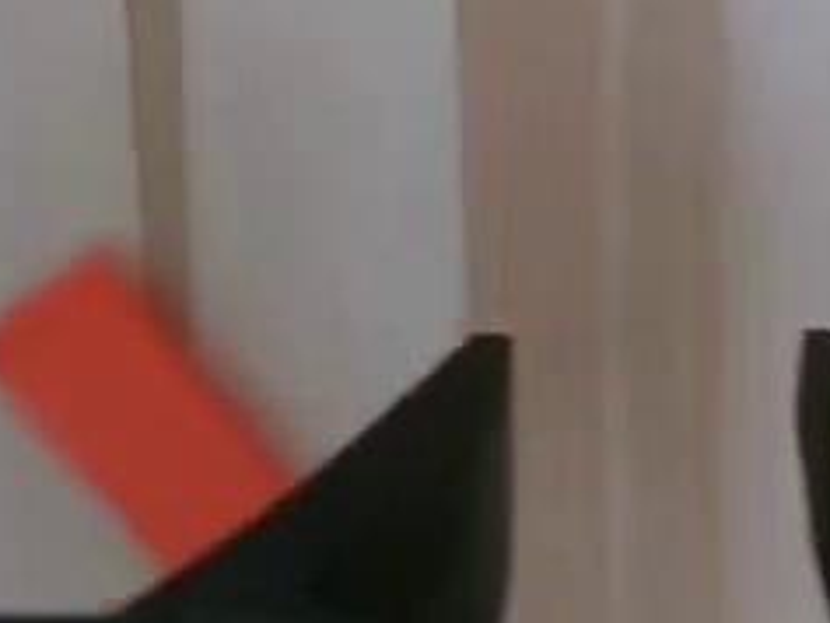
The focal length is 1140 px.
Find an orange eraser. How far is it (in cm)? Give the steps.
Pixel: (103, 379)
Edges: (70, 465), (191, 364)
Size in pixels = sqrt((191 - 70)^2 + (465 - 364)^2) = 158 px
Real size: about 2.2 cm
Distance from the camera = focal length * real size / size in pixels = 1140 * 2.2 / 158 = 15.9 cm
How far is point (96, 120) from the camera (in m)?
0.156
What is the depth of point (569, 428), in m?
0.163
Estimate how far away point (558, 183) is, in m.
0.159
